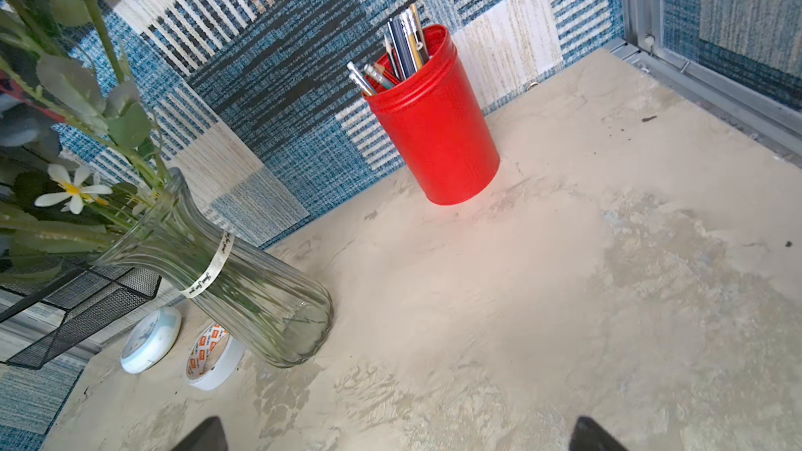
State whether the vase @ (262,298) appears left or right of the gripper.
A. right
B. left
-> B.
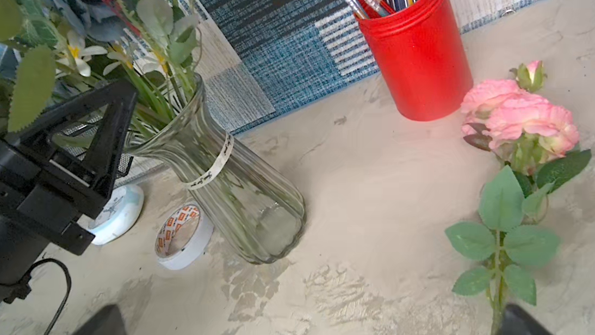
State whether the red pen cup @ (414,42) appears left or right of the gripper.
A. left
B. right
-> B.
